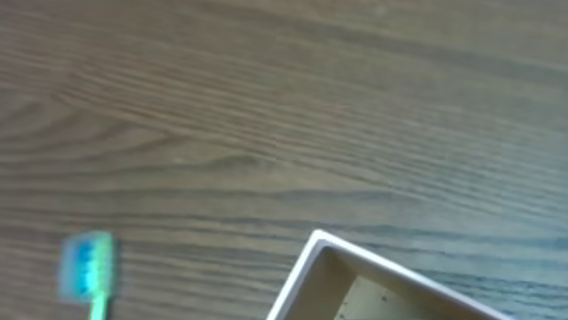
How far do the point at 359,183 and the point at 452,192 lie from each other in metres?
0.05

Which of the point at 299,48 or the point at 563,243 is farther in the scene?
the point at 299,48

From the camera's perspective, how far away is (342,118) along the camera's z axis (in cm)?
33.2

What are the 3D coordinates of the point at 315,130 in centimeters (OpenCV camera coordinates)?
(2.0, -1.6, 33.3)

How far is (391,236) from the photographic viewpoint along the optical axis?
0.986ft

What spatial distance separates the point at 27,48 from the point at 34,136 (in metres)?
0.06

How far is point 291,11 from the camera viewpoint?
36.4cm

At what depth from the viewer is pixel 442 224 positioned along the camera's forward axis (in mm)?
296

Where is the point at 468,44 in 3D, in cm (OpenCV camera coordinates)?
(10.9, -6.8, 32.7)

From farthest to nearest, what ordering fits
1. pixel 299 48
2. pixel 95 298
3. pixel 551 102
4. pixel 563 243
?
pixel 299 48
pixel 95 298
pixel 551 102
pixel 563 243

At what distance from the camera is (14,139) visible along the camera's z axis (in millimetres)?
380

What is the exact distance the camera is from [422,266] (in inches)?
11.46

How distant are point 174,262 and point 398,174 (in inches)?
5.21

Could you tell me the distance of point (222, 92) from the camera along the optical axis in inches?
14.05

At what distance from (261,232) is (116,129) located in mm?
114

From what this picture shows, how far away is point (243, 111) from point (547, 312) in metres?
0.20

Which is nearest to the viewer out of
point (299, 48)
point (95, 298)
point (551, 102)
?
point (551, 102)

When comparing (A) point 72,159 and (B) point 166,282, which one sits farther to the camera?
(A) point 72,159

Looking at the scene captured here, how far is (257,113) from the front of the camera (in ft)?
1.14

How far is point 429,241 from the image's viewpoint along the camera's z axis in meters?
0.29

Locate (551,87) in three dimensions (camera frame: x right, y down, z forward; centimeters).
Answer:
(15.1, -4.2, 30.5)

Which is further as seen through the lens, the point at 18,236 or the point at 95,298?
the point at 18,236

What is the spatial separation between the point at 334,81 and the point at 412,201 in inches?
3.42
